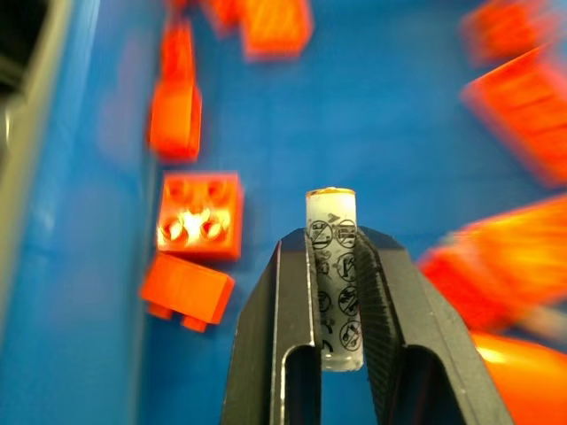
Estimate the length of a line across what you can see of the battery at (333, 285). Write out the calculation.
True size: about 4.9 cm
Endpoints: (329, 187), (338, 371)
Apparent size = sqrt((338 - 329)^2 + (371 - 187)^2) = 184 px
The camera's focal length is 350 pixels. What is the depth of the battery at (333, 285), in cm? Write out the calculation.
Distance from the camera = focal length * true size / apparent size = 350 * 4.9 / 184 = 9.3 cm
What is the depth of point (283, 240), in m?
0.093
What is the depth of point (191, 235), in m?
0.138
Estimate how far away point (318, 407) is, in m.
0.062
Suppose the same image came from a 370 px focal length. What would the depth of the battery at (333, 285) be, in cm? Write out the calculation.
Distance from the camera = focal length * true size / apparent size = 370 * 4.9 / 184 = 9.9 cm
